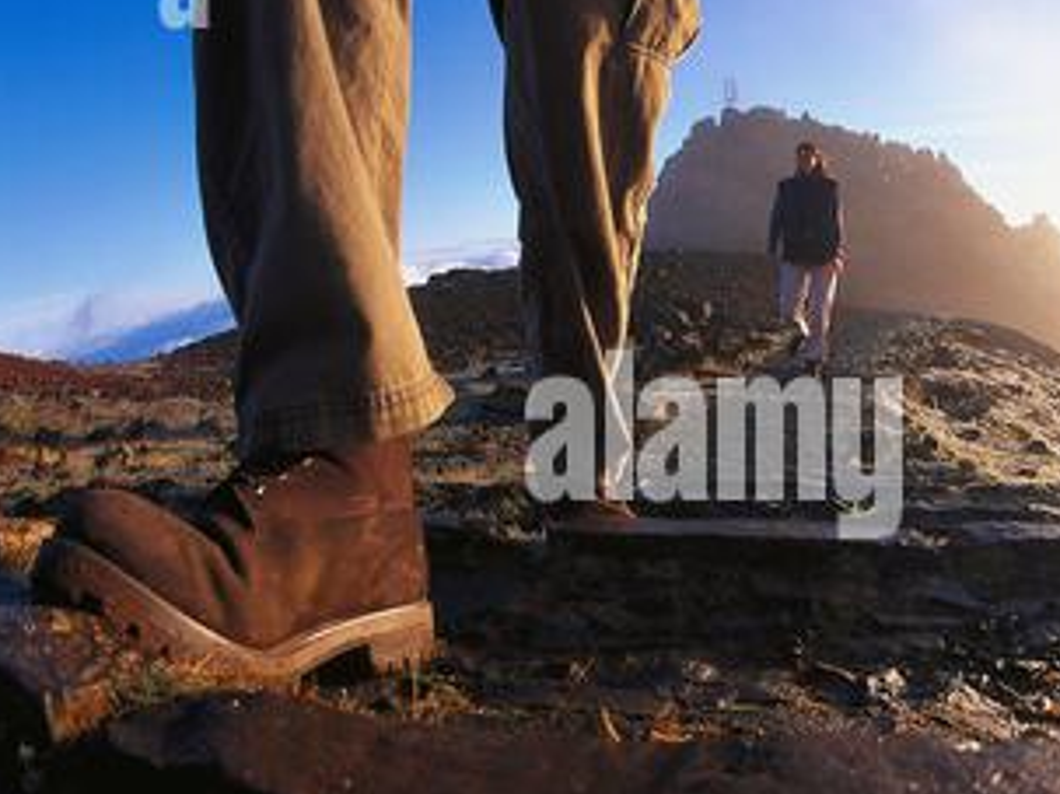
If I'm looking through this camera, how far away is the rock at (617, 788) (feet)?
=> ~4.6 ft
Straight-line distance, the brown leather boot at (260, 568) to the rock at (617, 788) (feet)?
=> ~1.2 ft
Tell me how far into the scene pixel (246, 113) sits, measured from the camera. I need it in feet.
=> ~5.6 ft
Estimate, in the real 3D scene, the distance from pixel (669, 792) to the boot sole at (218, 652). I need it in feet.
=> ~1.2 ft
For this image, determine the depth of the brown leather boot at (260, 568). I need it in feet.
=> ~5.2 ft
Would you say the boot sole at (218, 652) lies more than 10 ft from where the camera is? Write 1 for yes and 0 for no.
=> 0
